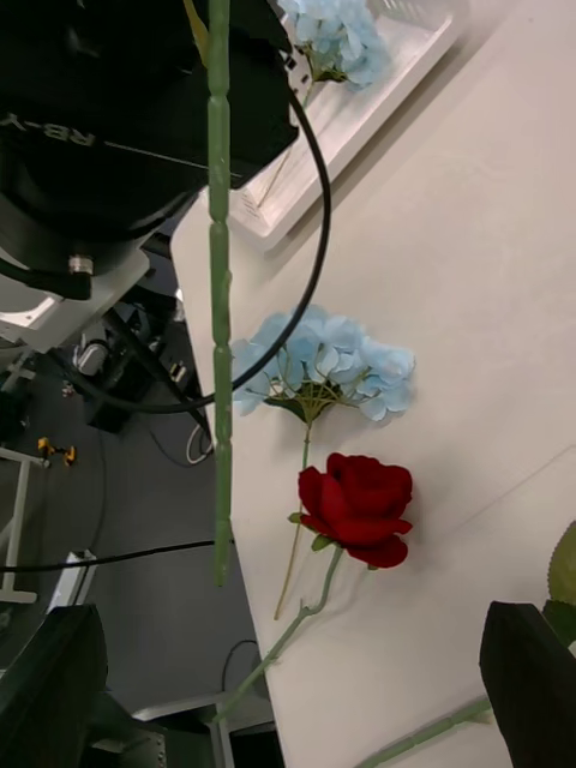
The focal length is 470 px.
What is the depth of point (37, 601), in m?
2.654
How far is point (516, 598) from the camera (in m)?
0.291
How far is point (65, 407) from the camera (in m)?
3.689
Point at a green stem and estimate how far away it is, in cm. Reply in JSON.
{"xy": [305, 612], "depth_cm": 39.2}
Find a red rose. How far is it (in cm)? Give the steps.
Location: (365, 508)
Edges: (350, 555), (359, 457)
Size in pixels = sqrt((359 - 350)^2 + (555 - 457)^2) = 98 px
True size ≈ 7.1 cm
Depth = focal length * true size / size in pixels = 470 * 7.1 / 98 = 34.1 cm
